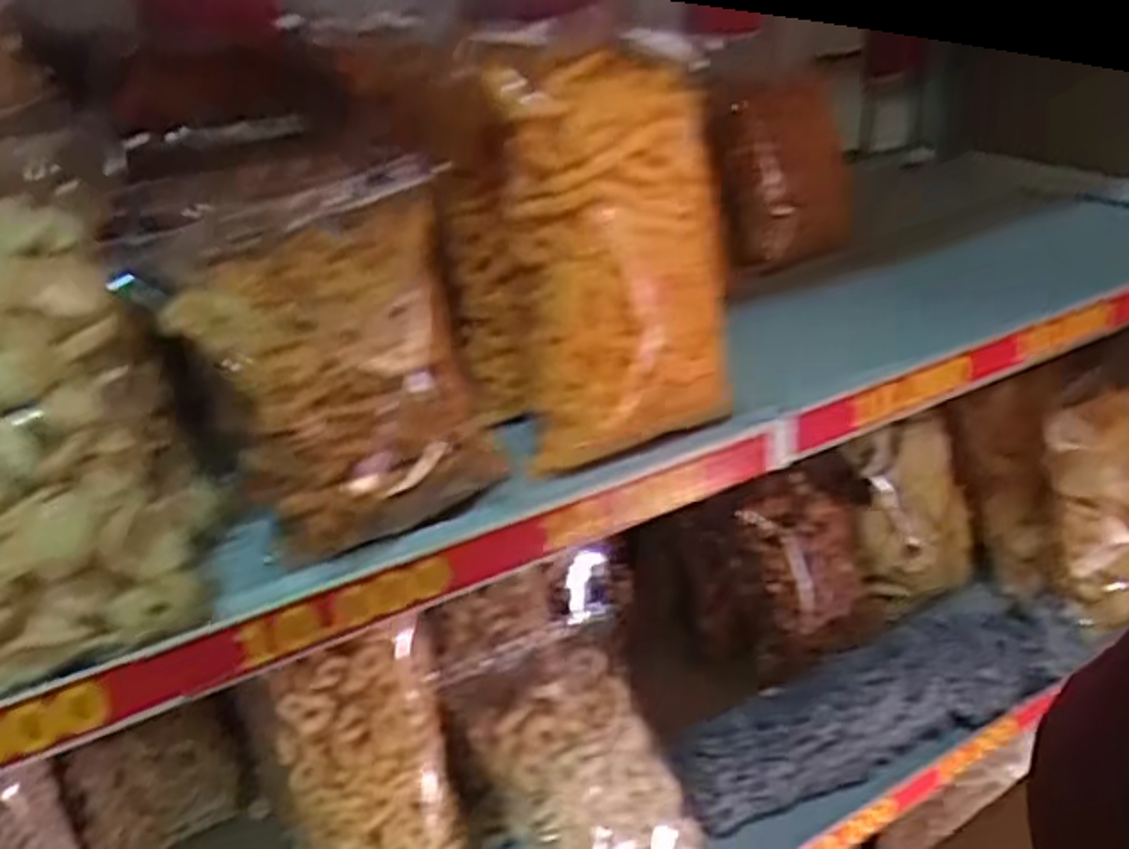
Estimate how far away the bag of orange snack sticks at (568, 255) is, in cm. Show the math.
Edge pixels: (560, 45), (611, 457)
True span ≈ 20.6 cm
Span in pixels = √((611 − 560)² + (457 − 45)²) = 415 px
Focal length ≈ 1010 px
Depth = focal length × true span ÷ span in pixels = 1010 × 20.6 ÷ 415 = 50.1 cm
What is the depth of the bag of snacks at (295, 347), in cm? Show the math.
Edge pixels: (226, 143), (339, 555)
True span ≈ 17.9 cm
Span in pixels = √((339 − 226)² + (555 − 143)²) = 427 px
Depth = focal length × true span ÷ span in pixels = 1010 × 17.9 ÷ 427 = 42.3 cm
